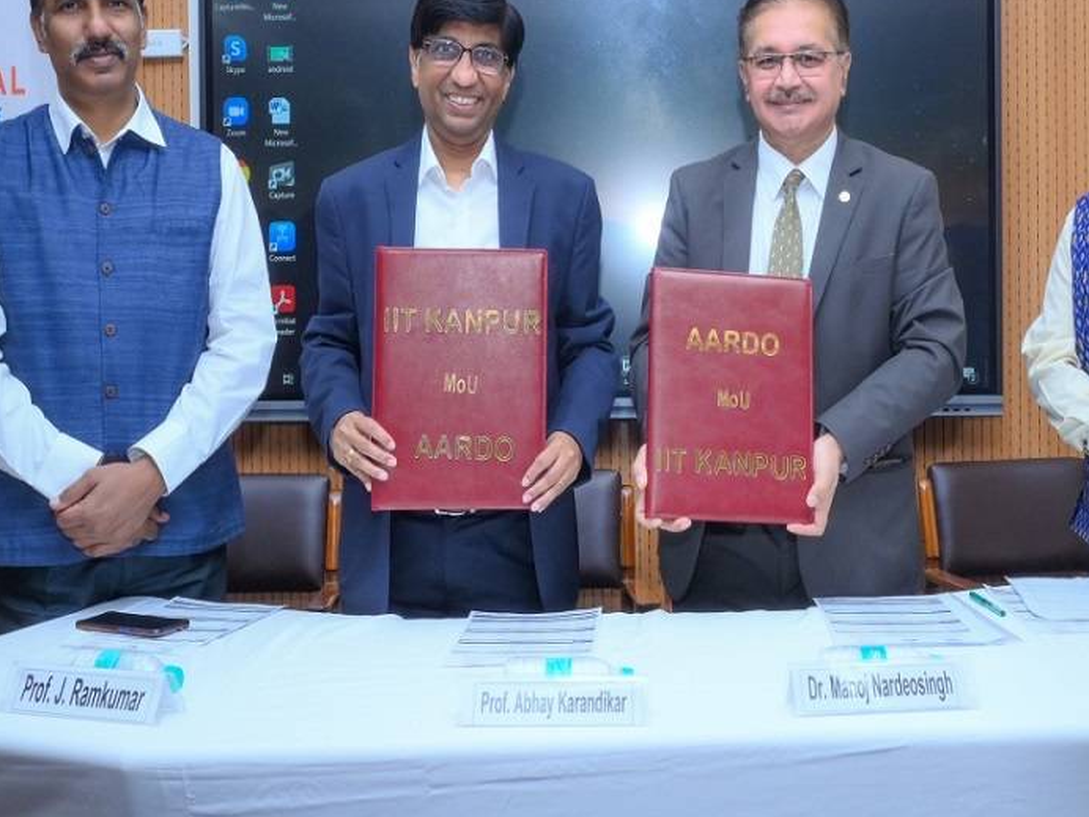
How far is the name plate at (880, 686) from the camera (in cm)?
126.0
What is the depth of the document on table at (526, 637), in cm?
151.6
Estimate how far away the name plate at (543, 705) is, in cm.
123.4
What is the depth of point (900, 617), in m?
1.57
